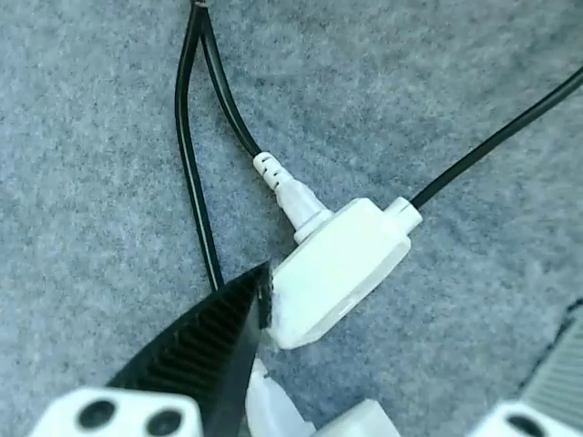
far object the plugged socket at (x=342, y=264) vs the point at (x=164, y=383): The plugged socket at (x=342, y=264)
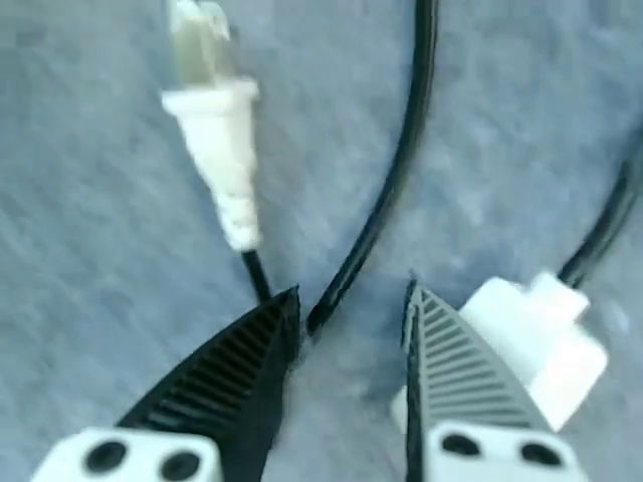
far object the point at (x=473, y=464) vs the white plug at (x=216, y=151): The white plug at (x=216, y=151)
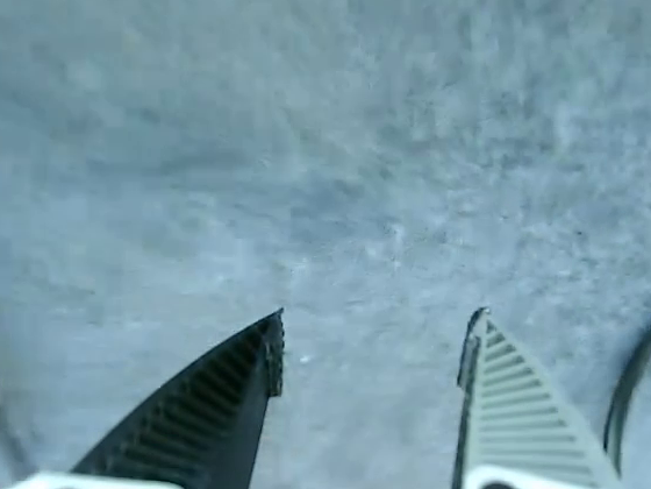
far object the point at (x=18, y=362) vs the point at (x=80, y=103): The point at (x=18, y=362)
